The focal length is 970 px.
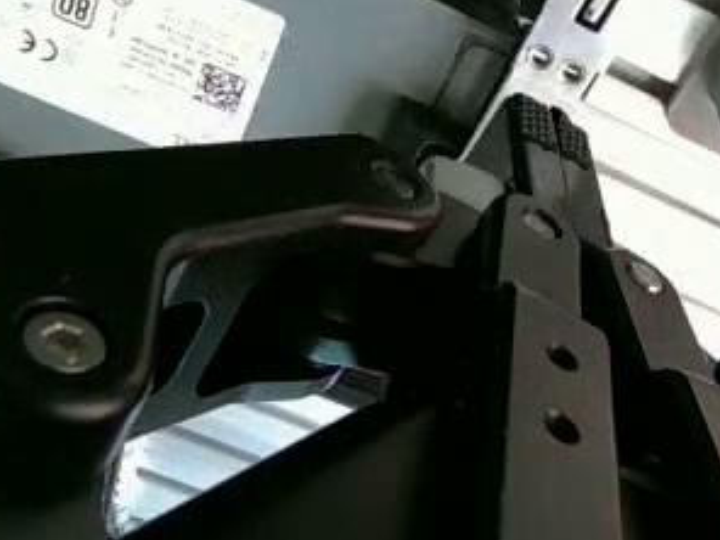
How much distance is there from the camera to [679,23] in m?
0.349

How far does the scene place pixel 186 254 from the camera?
0.091 m

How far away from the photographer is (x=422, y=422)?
0.089 metres

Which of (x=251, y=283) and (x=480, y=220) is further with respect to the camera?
(x=480, y=220)

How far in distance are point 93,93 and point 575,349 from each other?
0.156 meters

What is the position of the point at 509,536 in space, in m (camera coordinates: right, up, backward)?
(0.011, -0.019, -0.069)

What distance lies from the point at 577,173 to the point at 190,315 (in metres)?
0.073

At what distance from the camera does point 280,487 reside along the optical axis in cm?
7.7

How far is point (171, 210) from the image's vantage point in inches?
3.69

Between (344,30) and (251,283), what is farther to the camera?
(344,30)

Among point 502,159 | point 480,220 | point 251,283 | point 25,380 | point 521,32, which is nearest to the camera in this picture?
point 25,380

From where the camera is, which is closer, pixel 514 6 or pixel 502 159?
pixel 502 159

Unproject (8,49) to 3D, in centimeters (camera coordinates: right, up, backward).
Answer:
(-7.6, 4.8, -21.8)

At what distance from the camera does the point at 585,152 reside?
0.155 meters

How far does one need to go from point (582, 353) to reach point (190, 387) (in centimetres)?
4.0

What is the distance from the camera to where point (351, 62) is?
0.207m

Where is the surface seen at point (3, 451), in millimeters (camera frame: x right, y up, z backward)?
(-25, -13, -73)

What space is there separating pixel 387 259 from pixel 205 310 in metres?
0.025

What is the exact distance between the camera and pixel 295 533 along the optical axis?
0.239ft

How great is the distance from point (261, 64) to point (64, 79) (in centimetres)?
4.5

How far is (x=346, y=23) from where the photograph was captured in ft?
0.662

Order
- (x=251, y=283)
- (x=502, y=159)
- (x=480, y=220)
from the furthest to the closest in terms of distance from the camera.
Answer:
(x=502, y=159) > (x=480, y=220) > (x=251, y=283)

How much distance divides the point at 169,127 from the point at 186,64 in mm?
17
